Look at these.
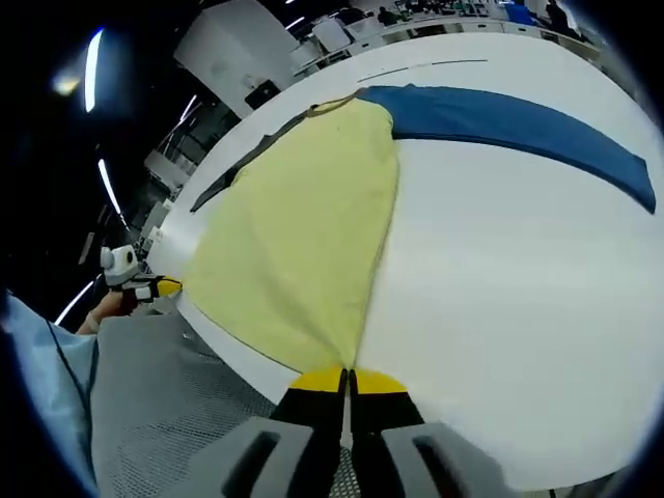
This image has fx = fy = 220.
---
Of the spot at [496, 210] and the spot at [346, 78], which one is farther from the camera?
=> the spot at [346, 78]
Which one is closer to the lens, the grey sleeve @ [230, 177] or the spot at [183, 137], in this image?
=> the grey sleeve @ [230, 177]
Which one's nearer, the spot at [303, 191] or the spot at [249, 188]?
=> the spot at [303, 191]
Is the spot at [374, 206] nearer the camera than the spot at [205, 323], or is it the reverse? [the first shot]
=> the spot at [374, 206]
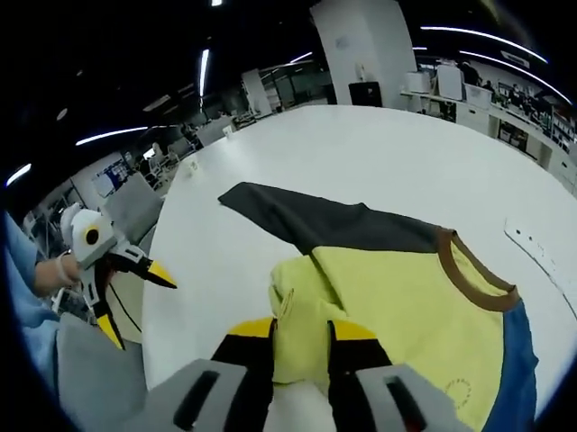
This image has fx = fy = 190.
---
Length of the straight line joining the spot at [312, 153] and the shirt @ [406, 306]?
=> 446 mm
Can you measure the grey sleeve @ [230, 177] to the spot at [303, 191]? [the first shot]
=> 305 mm
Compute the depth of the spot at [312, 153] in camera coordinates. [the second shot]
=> 488 mm
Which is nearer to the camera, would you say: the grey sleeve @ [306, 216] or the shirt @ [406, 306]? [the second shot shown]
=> the shirt
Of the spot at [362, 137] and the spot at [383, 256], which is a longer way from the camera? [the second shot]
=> the spot at [362, 137]
